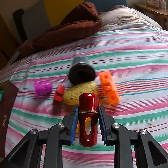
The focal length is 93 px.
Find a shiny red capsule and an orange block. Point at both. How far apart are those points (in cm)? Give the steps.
Shiny red capsule: pixel (88, 118), depth ~ 10.3 cm
Orange block: pixel (108, 87), depth ~ 15.5 cm
Difference across the image ~ 4.9 cm
Depth difference = 15.5 - 10.3 = 5.2 cm
Distance = sqrt(difference across the image**2 + depth difference**2) = sqrt(4.9**2 + 5.2**2) = 7.1 cm
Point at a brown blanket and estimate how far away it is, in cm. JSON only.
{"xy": [73, 28], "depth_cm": 29.3}
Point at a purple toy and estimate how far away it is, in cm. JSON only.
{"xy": [43, 88], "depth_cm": 19.8}
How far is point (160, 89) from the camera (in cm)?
15.1
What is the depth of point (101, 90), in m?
0.191
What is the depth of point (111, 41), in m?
0.280
